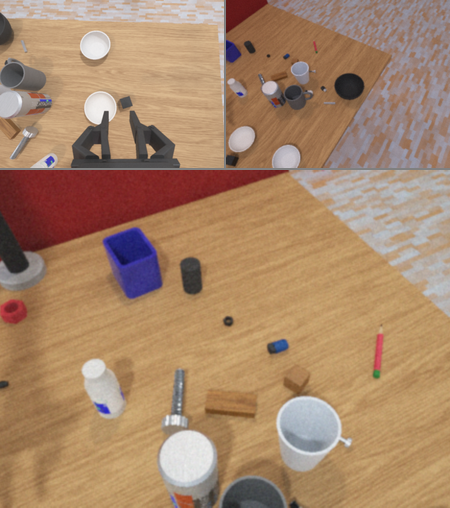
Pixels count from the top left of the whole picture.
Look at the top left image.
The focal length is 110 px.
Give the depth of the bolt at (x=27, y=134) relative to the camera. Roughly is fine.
About 323 mm.
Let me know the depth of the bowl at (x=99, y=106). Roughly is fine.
Maybe 353 mm.
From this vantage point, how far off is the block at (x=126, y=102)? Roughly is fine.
Around 322 mm.
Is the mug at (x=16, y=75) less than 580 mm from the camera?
yes
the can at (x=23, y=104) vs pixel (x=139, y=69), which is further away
Pixel (x=139, y=69) is deeper.
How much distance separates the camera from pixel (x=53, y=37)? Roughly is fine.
Roughly 407 mm from the viewpoint.
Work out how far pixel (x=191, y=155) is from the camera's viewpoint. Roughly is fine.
Around 317 mm.
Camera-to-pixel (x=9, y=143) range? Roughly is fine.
358 mm from the camera.
